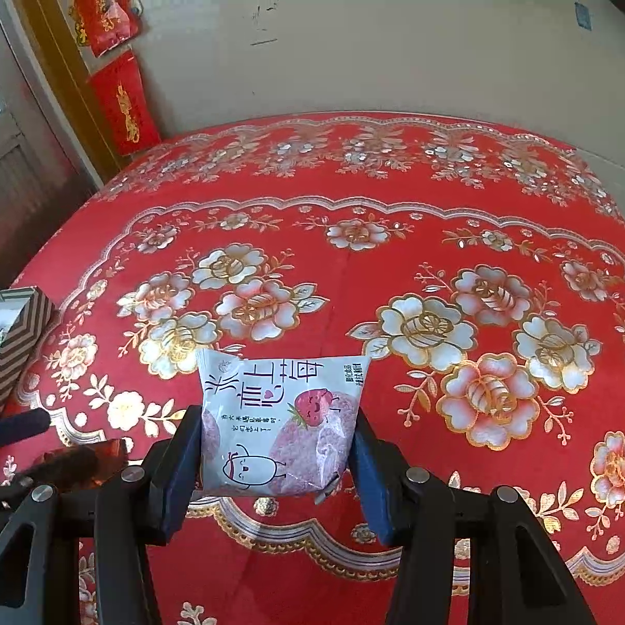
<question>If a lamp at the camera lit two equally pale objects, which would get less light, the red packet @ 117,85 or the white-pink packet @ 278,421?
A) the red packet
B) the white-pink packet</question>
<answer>A</answer>
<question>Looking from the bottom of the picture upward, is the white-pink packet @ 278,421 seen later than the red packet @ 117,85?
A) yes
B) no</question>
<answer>B</answer>
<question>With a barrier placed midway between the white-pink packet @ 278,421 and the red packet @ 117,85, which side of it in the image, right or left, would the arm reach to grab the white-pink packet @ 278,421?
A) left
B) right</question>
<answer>B</answer>
